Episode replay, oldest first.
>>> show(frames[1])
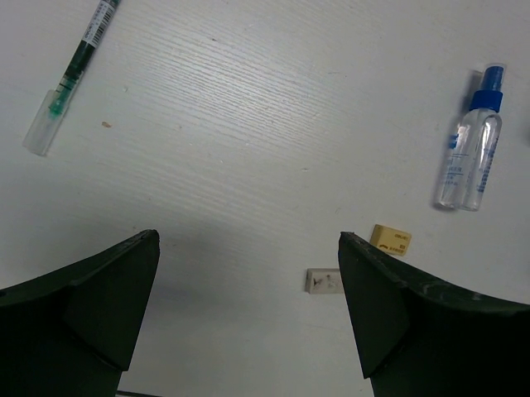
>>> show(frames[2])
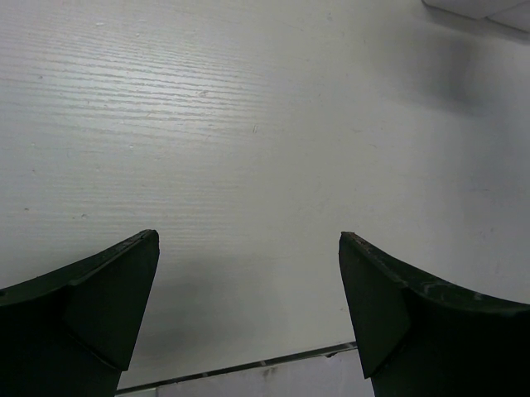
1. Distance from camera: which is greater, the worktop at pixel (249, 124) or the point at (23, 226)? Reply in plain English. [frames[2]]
Looks like the worktop at pixel (249, 124).
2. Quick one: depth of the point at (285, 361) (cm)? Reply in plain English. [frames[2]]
It's roughly 29.6 centimetres from the lens.
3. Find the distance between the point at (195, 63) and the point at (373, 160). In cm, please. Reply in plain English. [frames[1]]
Estimated: 17.0 centimetres.
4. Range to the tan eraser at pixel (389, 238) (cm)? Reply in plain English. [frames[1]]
Approximately 29.2 centimetres.
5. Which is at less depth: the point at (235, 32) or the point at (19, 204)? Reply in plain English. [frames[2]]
The point at (19, 204) is closer to the camera.
